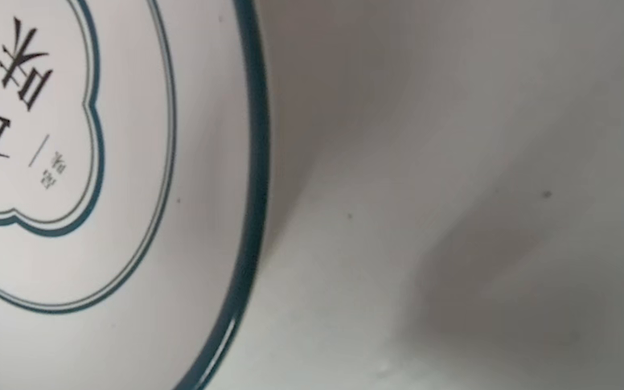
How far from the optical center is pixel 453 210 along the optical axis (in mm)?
109

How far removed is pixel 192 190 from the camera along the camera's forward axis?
12.7cm

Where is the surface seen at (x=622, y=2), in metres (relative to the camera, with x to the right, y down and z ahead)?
(0.046, -0.028, 0.093)

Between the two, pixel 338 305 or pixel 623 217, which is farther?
pixel 338 305

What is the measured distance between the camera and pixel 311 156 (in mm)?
116

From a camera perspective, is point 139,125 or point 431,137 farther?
point 139,125

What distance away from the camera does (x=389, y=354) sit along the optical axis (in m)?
0.121

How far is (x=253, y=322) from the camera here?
131 mm

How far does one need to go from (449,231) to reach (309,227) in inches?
1.10

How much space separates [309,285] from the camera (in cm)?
12.4

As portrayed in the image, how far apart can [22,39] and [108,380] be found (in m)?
0.089

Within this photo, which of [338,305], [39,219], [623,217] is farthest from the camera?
[39,219]

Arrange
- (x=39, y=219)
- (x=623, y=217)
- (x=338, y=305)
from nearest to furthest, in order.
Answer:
1. (x=623, y=217)
2. (x=338, y=305)
3. (x=39, y=219)

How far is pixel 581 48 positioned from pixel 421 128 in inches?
1.07

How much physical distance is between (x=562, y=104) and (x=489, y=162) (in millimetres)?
14

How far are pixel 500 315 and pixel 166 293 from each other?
7.4 centimetres

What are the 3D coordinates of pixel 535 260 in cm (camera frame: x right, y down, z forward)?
(3.8, 1.1, 10.7)

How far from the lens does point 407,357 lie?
120 millimetres

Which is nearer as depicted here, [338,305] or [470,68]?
[470,68]

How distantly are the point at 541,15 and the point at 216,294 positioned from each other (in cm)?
8.1

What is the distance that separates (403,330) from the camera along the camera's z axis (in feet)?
0.389

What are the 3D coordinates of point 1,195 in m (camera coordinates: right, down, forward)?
(-0.092, 0.000, 0.147)

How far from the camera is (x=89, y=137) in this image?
0.433 ft
